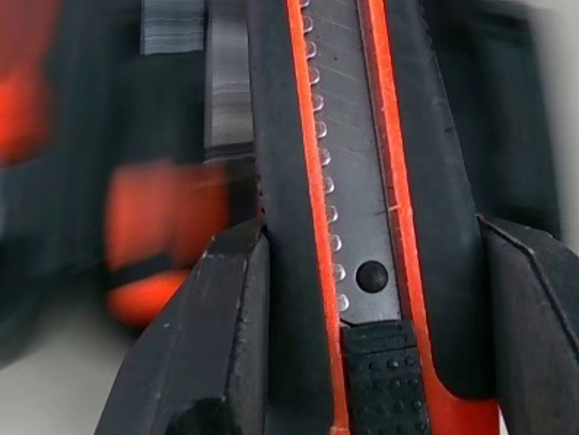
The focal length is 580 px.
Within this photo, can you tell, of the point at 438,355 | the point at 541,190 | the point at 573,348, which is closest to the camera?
the point at 573,348

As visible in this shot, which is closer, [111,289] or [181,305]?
[181,305]

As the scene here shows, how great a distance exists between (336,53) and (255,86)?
0.01 meters

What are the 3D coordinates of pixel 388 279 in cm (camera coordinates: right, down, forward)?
(1.5, 0.9, 8.5)

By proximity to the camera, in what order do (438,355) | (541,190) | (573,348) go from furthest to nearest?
(541,190), (438,355), (573,348)

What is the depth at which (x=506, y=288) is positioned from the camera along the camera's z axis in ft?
0.25

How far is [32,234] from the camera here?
175 millimetres

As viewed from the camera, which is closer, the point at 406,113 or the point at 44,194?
the point at 406,113

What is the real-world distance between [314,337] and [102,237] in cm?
10.6

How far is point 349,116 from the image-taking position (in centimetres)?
9.4

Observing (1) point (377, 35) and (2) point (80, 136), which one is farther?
(2) point (80, 136)

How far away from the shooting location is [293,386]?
0.269 ft

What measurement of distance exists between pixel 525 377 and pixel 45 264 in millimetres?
141

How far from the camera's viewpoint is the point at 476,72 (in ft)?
0.65

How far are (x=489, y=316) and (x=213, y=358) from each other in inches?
1.66

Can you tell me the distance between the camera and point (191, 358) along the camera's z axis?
62 mm

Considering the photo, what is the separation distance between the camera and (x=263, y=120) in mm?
94

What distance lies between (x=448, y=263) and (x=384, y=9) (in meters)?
0.04

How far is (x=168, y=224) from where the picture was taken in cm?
17.2

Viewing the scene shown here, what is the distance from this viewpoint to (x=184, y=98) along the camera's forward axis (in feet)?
0.61

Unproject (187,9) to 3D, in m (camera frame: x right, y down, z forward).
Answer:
(-0.035, -0.072, 0.200)

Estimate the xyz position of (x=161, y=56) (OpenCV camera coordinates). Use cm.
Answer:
(-4.2, -5.4, 19.3)
